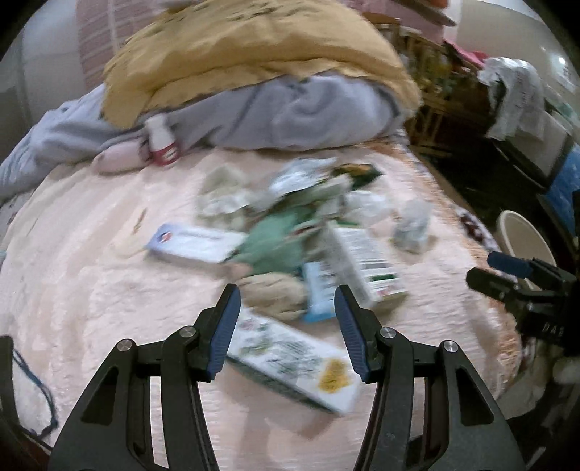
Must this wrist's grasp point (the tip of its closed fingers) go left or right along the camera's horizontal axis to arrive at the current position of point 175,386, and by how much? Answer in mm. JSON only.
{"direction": "left", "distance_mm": 33}

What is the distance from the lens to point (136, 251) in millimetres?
256

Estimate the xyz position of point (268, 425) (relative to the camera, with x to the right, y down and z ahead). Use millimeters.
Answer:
(-14, 152, 131)

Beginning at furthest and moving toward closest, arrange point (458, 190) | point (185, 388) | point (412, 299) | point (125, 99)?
point (458, 190)
point (125, 99)
point (412, 299)
point (185, 388)

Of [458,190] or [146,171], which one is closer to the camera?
[146,171]

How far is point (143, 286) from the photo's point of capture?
223mm

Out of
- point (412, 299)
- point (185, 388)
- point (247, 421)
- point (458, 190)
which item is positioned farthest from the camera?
point (458, 190)

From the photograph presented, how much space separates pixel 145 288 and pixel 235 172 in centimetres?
19.7

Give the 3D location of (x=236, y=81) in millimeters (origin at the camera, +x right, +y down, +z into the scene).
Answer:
(-86, -268, 313)

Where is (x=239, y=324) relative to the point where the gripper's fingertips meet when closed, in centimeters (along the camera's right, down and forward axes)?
(-3.7, 3.6, 3.5)

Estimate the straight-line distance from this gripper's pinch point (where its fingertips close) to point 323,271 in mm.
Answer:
91

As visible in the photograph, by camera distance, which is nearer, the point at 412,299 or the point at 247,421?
the point at 247,421

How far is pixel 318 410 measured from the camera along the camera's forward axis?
0.138m

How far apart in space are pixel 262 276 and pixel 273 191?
0.109 meters

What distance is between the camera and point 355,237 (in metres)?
0.224

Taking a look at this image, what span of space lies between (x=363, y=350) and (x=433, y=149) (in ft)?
4.397

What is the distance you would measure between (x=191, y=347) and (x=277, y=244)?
15.1cm

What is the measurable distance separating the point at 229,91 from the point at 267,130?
0.330 feet

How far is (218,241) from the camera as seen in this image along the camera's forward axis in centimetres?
24.7

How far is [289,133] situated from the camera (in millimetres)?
322

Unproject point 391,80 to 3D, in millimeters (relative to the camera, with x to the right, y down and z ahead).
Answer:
(203, -303, 321)

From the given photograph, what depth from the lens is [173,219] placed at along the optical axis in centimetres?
29.6

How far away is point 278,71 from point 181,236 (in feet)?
1.034

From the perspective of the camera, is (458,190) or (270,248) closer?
(270,248)

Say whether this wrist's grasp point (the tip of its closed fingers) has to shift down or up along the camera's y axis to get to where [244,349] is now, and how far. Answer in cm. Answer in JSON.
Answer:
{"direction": "down", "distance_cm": 5.0}

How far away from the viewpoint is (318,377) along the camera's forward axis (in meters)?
0.130

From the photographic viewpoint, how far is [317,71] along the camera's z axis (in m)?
0.287
